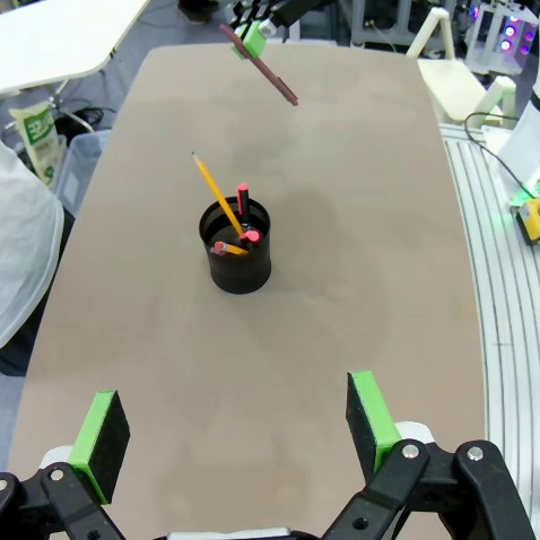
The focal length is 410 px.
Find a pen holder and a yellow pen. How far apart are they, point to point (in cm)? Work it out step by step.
Pen holder: pixel (243, 273), depth: about 49.0 cm
Yellow pen: pixel (233, 220), depth: about 45.1 cm
Offset across the image: about 6.0 cm
Depth offset = 49.0 - 45.1 = 3.9 cm
Distance = sqrt(offset across the image^2 + depth offset^2) = sqrt(6.0^2 + 3.9^2) = 7.2 cm
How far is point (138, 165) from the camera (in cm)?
65.8
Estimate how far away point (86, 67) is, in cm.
83.5
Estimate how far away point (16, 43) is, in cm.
98.6
